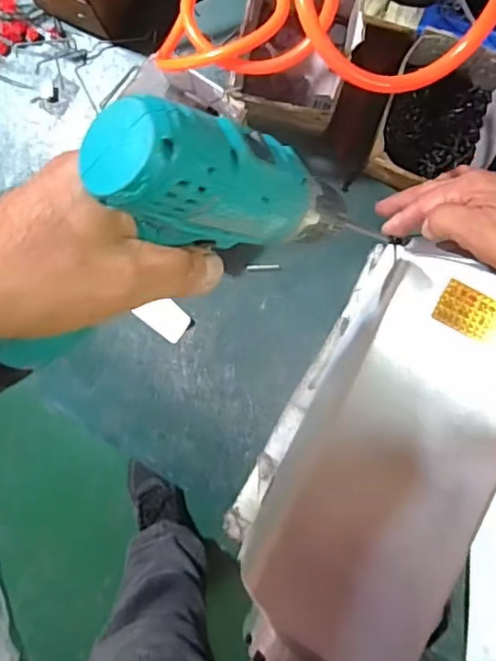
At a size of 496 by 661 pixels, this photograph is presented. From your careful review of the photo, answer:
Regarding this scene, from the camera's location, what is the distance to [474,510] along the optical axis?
0.454m

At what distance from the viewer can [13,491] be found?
1358 mm

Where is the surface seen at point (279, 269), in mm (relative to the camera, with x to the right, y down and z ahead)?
(34, -69, 636)

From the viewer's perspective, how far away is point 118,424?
66.4 centimetres

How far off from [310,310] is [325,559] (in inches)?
9.98

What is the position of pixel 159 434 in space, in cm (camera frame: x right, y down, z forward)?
(-9.4, 10.3, 66.6)

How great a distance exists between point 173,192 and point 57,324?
7.6cm

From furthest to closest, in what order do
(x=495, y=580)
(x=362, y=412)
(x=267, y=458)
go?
(x=495, y=580) > (x=267, y=458) > (x=362, y=412)

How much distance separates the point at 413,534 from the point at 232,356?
10.46 inches

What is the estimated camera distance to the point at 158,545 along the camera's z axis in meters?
1.189

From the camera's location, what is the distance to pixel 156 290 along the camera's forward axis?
0.269m

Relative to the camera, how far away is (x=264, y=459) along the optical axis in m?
0.593

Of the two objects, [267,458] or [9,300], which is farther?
[267,458]

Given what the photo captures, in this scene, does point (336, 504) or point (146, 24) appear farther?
point (146, 24)

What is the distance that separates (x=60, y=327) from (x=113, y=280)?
29mm

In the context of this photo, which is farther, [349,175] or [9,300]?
[349,175]

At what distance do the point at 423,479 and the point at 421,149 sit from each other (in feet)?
1.077

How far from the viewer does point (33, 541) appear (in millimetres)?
1406

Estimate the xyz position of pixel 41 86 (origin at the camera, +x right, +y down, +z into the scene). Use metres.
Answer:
(-0.236, -0.278, 0.635)

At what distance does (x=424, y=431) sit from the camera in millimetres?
437

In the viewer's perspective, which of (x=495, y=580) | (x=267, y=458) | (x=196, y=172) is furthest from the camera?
(x=495, y=580)

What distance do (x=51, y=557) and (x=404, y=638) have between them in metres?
1.127

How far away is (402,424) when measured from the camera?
0.441m
